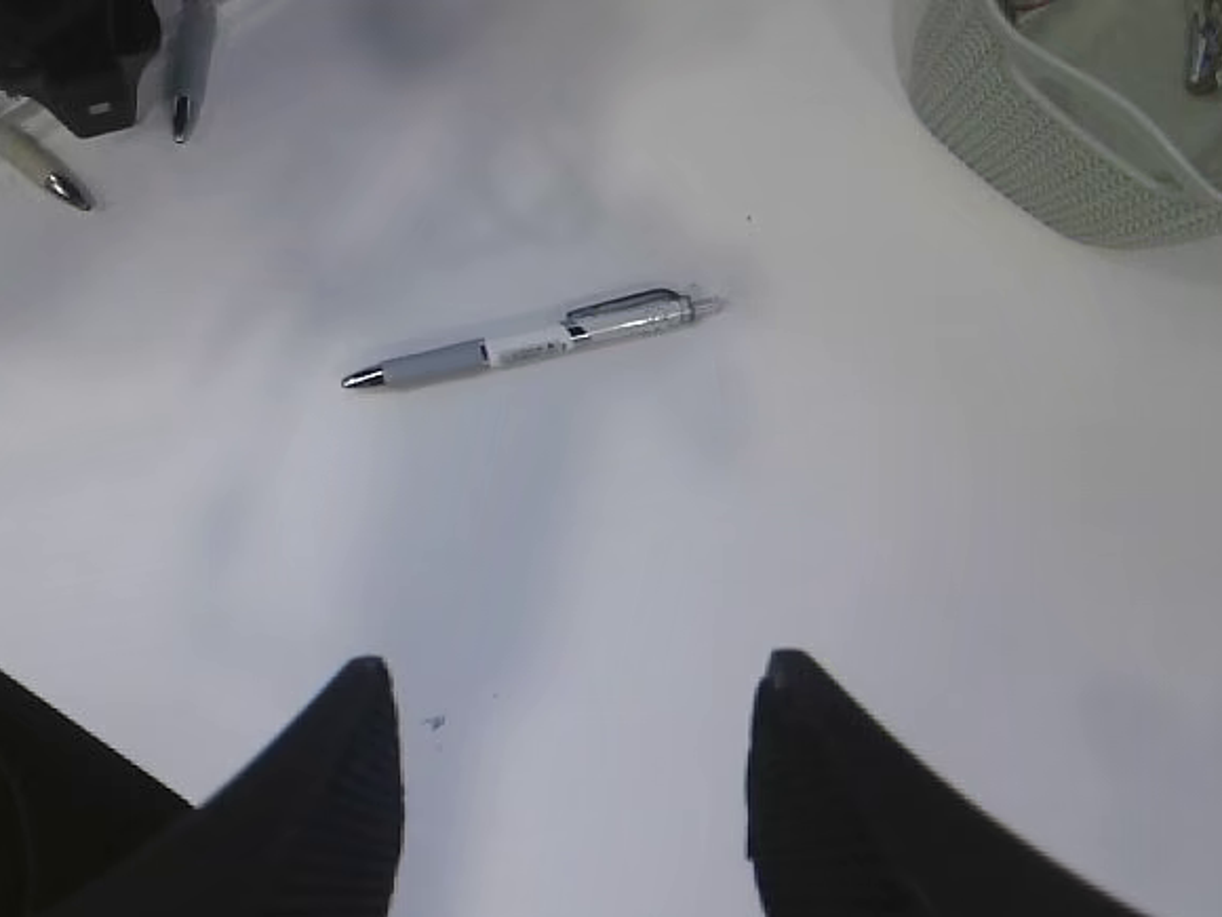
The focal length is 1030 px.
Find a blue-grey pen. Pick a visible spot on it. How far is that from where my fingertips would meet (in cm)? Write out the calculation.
Where the fingertips would meet: pixel (571, 683), depth ~ 12.1 cm
Blue-grey pen: pixel (658, 310), depth ~ 40.1 cm
Forward = object depth - fingertip depth = 40.1 - 12.1 = 28.0 cm
Right of the fingertips ~ 3.1 cm
Down from the fingertips ~ -8.6 cm
Straight-line distance = sqrt(forward**2 + right**2 + down**2) = sqrt(28.0**2 + 3.1**2 + (-8.6)**2) = 29.5 cm
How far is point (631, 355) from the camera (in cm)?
40.7
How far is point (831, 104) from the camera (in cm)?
42.7
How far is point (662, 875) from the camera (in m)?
0.386
